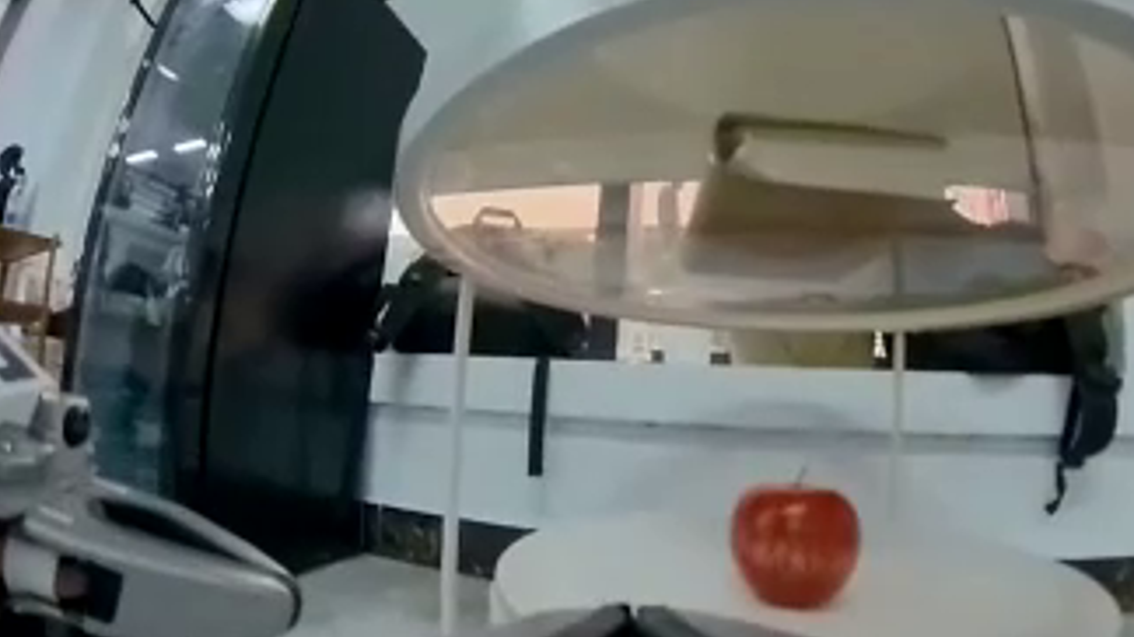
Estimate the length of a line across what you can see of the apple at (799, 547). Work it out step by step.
True size ≈ 7.3 cm
Opposite edges: (733, 547), (859, 547)
Size in pixels = 859 - 733 = 126 px
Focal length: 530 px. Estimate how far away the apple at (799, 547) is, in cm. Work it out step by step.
Depth = focal length · true size / size in pixels = 530 · 7.3 / 126 = 30.7 cm
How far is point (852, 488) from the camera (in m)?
0.775
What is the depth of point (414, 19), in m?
1.337
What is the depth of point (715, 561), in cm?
38.9
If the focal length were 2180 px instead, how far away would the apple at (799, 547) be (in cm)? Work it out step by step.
Depth = focal length · true size / size in pixels = 2180 · 7.3 / 126 = 126.3 cm
